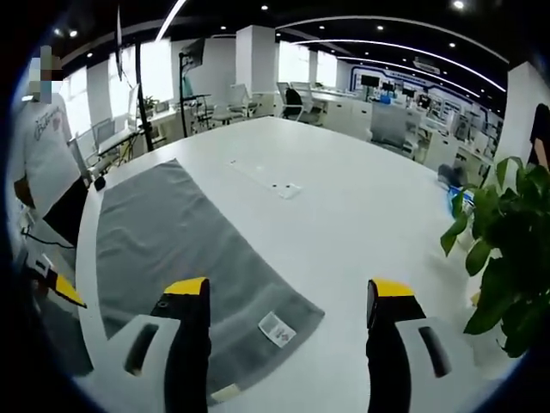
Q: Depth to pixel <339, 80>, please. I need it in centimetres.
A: Roughly 576.1 centimetres from the viewpoint.
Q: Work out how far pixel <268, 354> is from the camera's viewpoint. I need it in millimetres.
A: It's roughly 164 millimetres from the lens.
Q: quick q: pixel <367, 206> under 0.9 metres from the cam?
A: yep
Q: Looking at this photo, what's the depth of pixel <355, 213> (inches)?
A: 14.9 inches from the camera.
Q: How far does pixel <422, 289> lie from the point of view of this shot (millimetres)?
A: Pixel <422, 289> sits about 216 millimetres away.
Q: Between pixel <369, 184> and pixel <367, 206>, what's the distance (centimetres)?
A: Looks like 10.7 centimetres.
